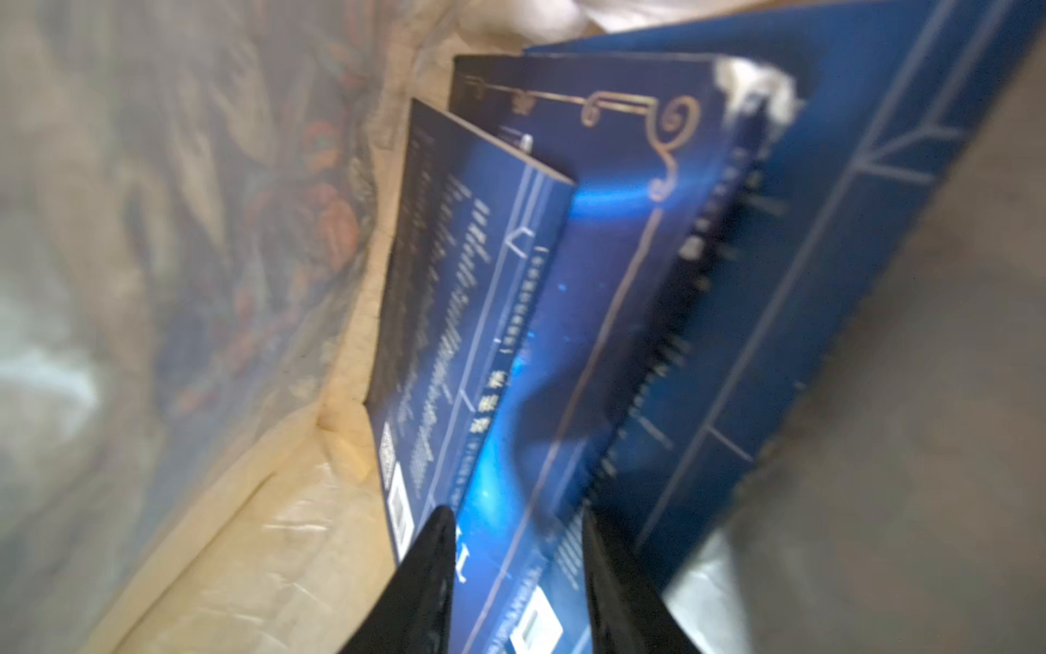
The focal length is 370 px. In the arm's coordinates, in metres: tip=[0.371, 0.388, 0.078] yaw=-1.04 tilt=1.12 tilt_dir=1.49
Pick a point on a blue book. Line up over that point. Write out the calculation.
Blue book: at (566, 339)
Spot straight below the gripper: (546, 522)
Error right in the picture ≈ 0.012 m
Error up in the picture ≈ 0.045 m
Picture right, in the arm's axes = (cos(yaw), sin(yaw)) = (cos(-1.04), sin(-1.04)) = (0.506, -0.862)
Picture up, in the arm's axes = (-sin(yaw), cos(yaw)) = (0.862, 0.506)
Move = error right × picture right + error up × picture up = 0.012 × (0.506, -0.862) + 0.045 × (0.862, 0.506) = (0.045, 0.012) m
Goal = tip + move = (0.371, 0.388) + (0.045, 0.012) = (0.416, 0.400) m
Distance to move = √(0.045² + 0.012²) = 0.047 m
Lined up before moving (within 0.02 m)? 0.047 ≥ 0.02, so no
